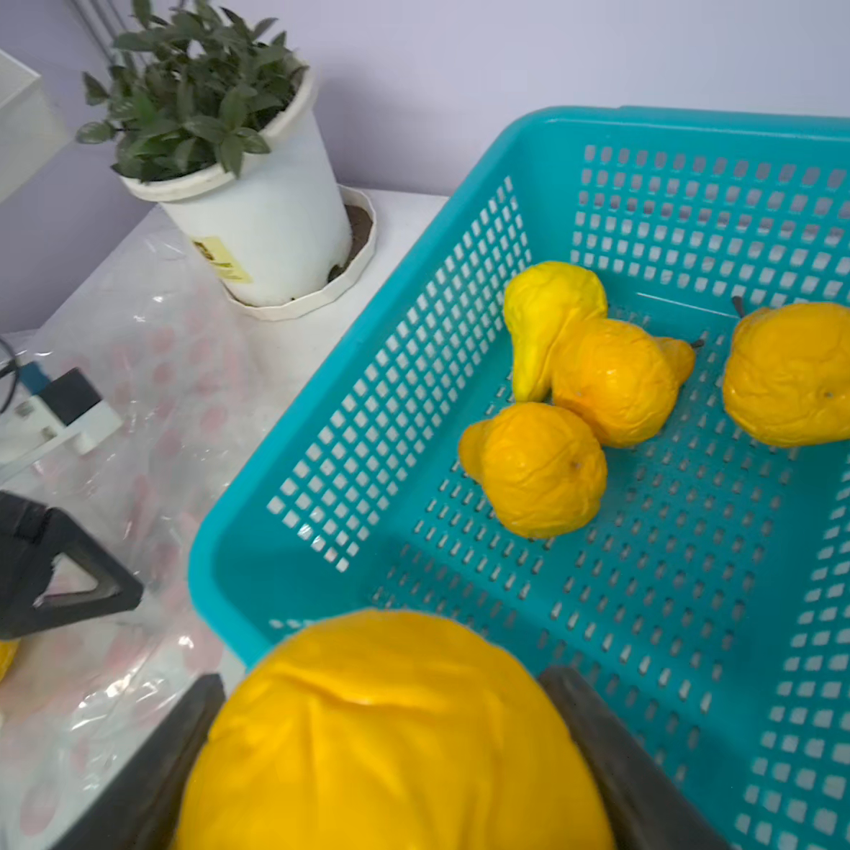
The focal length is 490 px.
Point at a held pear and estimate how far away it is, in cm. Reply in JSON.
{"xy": [386, 747], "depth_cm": 6.2}
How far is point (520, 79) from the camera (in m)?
0.398
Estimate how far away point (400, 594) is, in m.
0.290
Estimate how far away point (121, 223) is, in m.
0.665
